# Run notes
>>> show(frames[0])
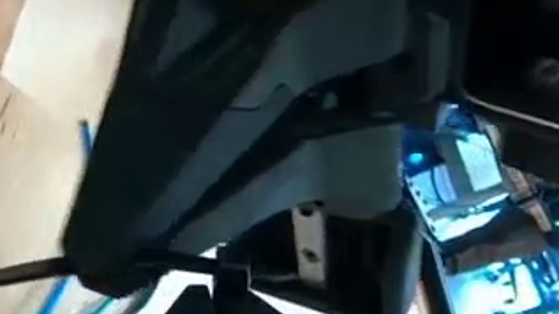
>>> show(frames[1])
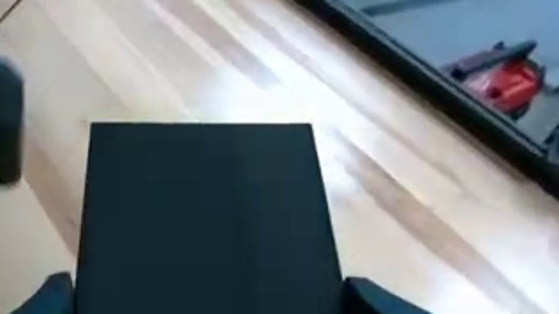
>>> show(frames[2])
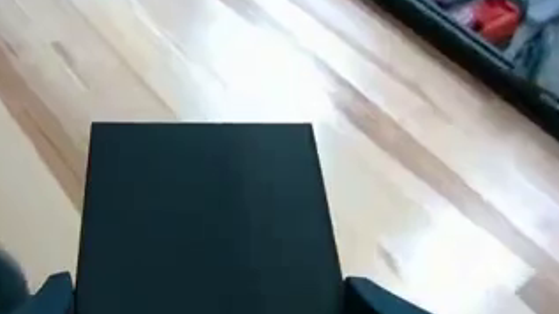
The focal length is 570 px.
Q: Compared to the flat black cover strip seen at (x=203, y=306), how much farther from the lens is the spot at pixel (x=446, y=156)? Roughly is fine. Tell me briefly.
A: It's 332 millimeters deeper.
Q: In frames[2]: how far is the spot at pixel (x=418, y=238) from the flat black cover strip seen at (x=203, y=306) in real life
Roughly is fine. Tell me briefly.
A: My estimate is 286 millimeters.
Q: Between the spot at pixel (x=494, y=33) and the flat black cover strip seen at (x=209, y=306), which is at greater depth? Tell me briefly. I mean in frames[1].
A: Farther: the spot at pixel (x=494, y=33)
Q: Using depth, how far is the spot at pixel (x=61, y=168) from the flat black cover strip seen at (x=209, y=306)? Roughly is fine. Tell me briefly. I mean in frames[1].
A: Best guess: 279 millimeters.
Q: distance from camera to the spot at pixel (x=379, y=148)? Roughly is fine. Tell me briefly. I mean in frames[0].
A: Approximately 145 millimeters.
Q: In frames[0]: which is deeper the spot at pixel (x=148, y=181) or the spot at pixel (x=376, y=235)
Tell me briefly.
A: It's the spot at pixel (x=376, y=235).
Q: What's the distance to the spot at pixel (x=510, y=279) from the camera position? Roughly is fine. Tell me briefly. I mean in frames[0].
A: About 4069 millimeters from the camera.
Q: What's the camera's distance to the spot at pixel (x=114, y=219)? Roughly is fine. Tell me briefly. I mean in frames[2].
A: About 99 millimeters.
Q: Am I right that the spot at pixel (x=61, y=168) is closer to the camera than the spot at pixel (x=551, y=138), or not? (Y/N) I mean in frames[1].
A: Y.
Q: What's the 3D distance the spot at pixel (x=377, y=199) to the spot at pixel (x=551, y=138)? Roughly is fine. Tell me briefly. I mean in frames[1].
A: It comes to 172 millimeters.
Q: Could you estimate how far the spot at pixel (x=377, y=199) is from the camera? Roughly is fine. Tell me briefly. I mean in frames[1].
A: About 407 millimeters from the camera.
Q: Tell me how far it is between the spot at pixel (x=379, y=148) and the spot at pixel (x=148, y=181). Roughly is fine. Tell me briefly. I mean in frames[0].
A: Estimated: 65 millimeters.
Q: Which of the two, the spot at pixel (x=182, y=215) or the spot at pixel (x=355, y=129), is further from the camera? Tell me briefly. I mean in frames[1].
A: The spot at pixel (x=355, y=129) is the more distant one.
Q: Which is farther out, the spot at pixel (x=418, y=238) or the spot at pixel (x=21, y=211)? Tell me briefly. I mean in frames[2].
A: That's the spot at pixel (x=418, y=238).
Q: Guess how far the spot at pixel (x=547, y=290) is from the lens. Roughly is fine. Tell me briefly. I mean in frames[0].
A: Roughly 3996 millimeters from the viewpoint.
